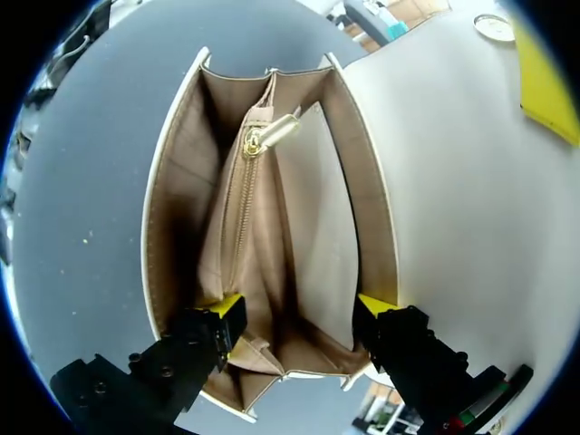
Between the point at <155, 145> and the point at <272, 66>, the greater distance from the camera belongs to the point at <272, 66>.
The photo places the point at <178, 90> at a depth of 13.1 centimeters.
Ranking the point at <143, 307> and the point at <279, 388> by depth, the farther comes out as the point at <279, 388>.
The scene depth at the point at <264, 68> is 18.9 centimeters.
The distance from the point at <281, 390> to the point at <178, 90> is 39.0 centimeters.
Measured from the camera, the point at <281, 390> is 19.6 centimeters away.
